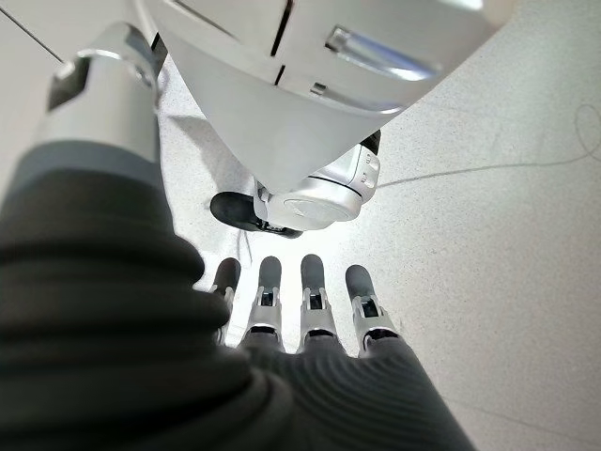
- I'd like to know the distance between the pale speckled floor at column 498, row 215 and pixel column 558, row 324. Report lengths in centimeters.
- Around 25.5 cm
- I'd like to know the distance between pixel column 566, row 113 and pixel column 594, row 26. Report lengths in centimeters.
- Around 23.7 cm
- I'd like to know the distance between pixel column 356, row 238 and pixel column 482, row 392. Report lengths in centimeters.
- Around 37.7 cm
- I'd like to know the distance between pixel column 208, row 155 and pixel column 531, row 213. Report lengths in centimeters.
- Around 67.0 cm
- the pale speckled floor at column 498, row 215 further than 30 cm from cam
Return a boolean.
- True
- Tell me the distance from the viewpoint to pixel column 558, row 324. Report lengths in centimeters.
- Around 62.1 cm
- Let me know whether pixel column 356, row 238 is farther from the camera than 30 cm. Return a boolean.
- True
